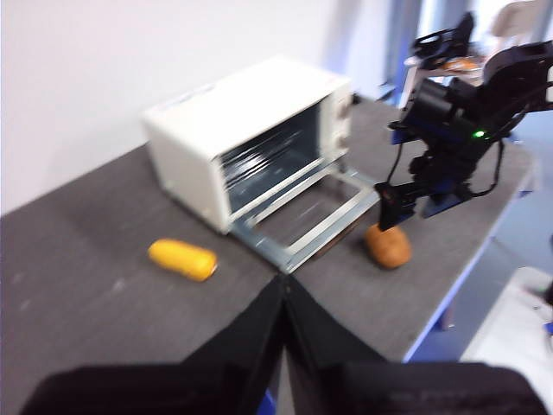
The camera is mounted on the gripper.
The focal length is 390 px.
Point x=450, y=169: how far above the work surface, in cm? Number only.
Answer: 20.4
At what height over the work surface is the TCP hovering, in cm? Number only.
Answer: 43.6
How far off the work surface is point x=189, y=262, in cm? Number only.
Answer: 3.6
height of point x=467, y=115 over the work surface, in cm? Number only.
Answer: 28.0
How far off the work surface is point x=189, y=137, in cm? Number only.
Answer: 20.3
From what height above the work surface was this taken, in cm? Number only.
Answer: 54.3
